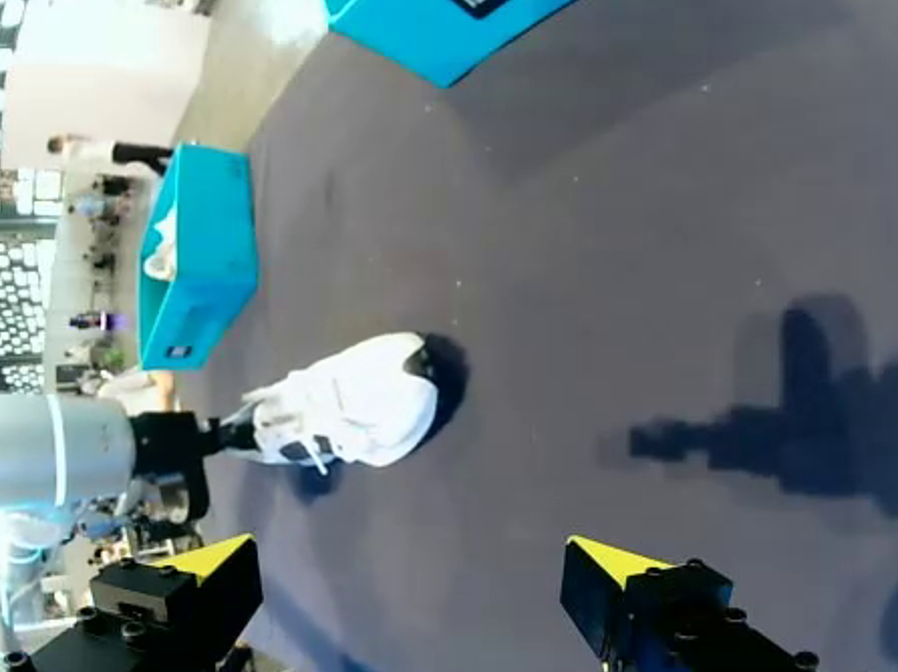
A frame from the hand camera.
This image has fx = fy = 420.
Q1. The shoe at (359, 407) less wide than 0.06 m? Answer in JSON.
A1. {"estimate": false}

Q2. Who's farther from the camera here, the shoe at (359, 407) or the teal box at (186, 316)? Answer in JSON.
A2. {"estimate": "teal box"}

